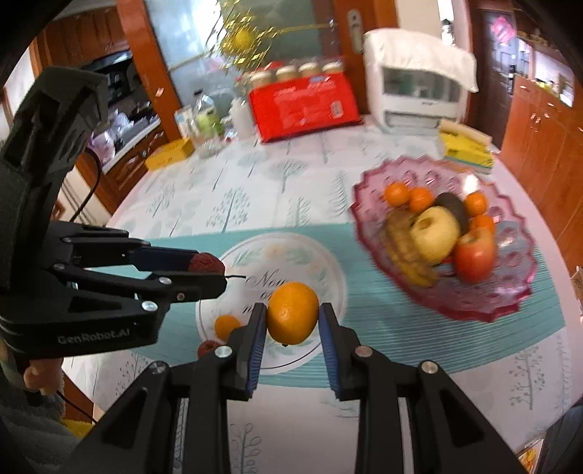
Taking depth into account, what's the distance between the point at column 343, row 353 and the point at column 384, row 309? roughly 185 mm
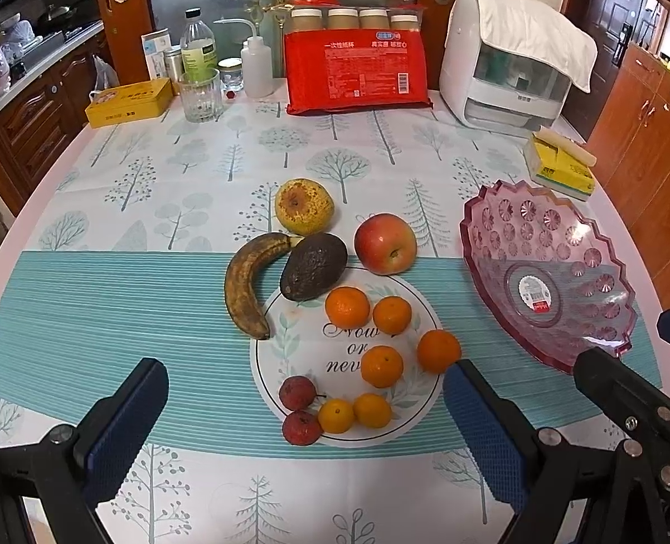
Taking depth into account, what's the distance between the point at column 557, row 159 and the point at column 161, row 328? roughly 667 mm
